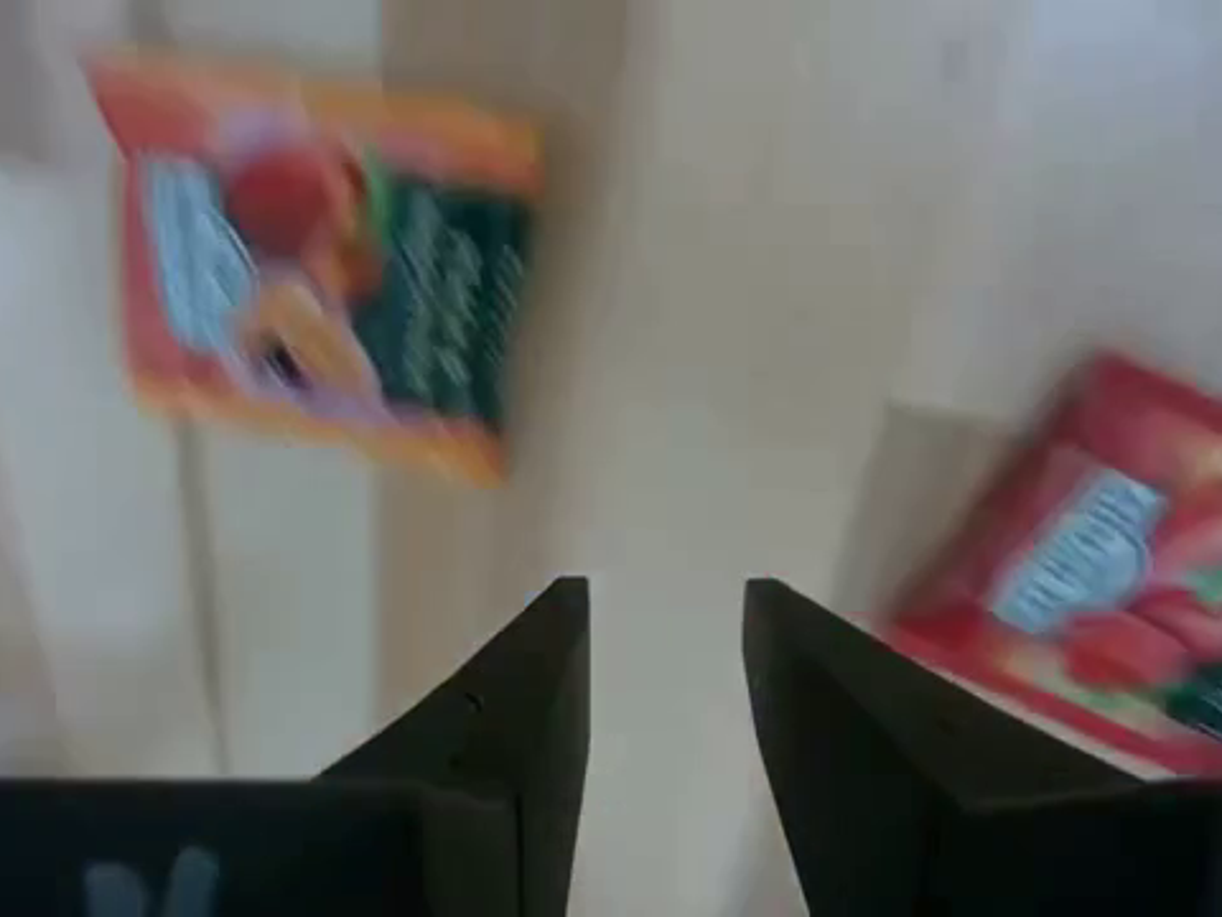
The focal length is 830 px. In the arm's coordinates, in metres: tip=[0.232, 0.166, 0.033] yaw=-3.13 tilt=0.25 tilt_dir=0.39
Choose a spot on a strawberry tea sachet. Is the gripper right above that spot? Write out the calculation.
Strawberry tea sachet: at (1159, 589)
Spot straight below the gripper: (701, 468)
Gap right in the picture: about 0.076 m
Gap up in the picture: about -0.012 m
Picture right, in the arm's axes = (cos(yaw), sin(yaw)) = (cos(-3.13), sin(-3.13)) = (-1.000, -0.012)
Picture up, in the arm's axes = (-sin(yaw), cos(yaw)) = (0.012, -1.000)
Move = gap right * picture right + gap up * picture up = 0.076 * (-1.000, -0.012) + (-0.012) * (0.012, -1.000) = (-0.076, 0.011) m
Target = tip + move = (0.232, 0.166) + (-0.076, 0.011) = (0.156, 0.177) m
Length of the move = sqrt((-0.076)^2 + 0.011^2) = 0.077 m
Lined up (within 0.02 m)? 0.077 >= 0.02, so no
